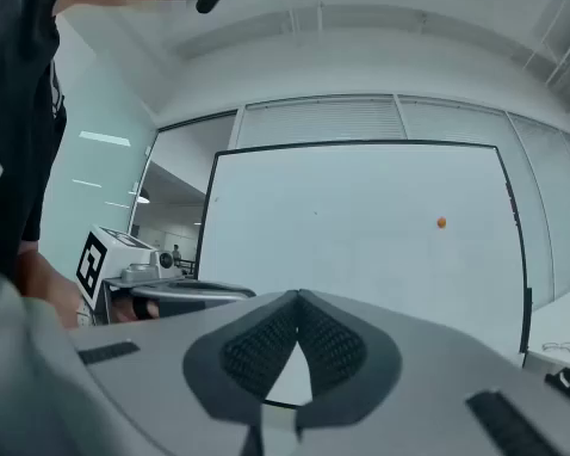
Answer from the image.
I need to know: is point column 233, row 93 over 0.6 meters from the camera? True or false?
True
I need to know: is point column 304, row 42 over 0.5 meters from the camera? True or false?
True
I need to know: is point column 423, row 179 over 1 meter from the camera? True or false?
False
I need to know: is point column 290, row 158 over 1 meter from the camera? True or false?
False
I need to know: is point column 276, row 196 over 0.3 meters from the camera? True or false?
True
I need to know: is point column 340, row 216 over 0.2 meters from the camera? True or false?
True
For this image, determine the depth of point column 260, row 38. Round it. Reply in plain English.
1.34 meters from the camera.
